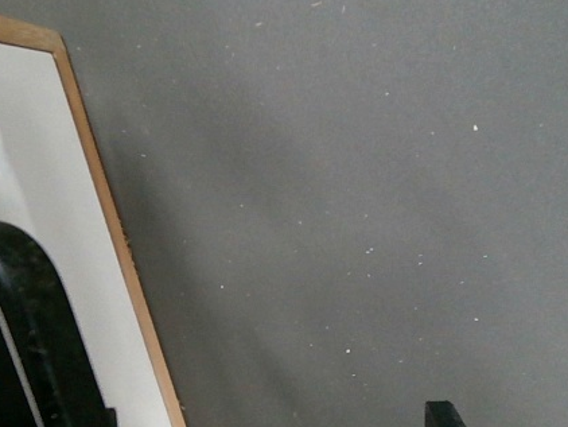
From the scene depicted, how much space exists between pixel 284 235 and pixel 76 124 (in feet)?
0.40

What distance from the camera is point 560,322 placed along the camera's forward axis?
253 mm

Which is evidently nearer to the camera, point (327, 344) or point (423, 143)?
point (423, 143)

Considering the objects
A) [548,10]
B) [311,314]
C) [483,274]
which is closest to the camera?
[548,10]

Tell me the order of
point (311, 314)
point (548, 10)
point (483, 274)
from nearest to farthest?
1. point (548, 10)
2. point (483, 274)
3. point (311, 314)

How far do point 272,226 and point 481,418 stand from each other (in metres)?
0.15

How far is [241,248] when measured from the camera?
28.2cm

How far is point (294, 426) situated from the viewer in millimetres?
295

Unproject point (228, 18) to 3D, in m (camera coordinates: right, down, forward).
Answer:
(-0.027, -0.095, 0.261)

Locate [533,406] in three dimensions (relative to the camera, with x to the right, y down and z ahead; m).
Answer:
(0.132, 0.102, 0.264)

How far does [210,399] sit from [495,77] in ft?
0.76

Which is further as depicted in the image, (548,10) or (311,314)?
(311,314)

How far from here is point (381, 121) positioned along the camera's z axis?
0.836 ft

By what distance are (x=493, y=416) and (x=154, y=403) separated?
18.4 cm

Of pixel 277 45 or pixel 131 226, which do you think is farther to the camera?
pixel 131 226

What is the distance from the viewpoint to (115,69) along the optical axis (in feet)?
0.91

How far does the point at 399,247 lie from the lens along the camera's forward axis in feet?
0.87

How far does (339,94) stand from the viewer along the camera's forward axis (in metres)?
0.26

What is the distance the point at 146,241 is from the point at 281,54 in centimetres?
12.5

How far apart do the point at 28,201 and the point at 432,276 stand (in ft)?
0.63

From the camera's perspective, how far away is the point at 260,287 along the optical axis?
284 mm

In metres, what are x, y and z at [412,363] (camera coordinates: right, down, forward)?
(0.069, 0.080, 0.274)

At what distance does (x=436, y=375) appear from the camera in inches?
10.71
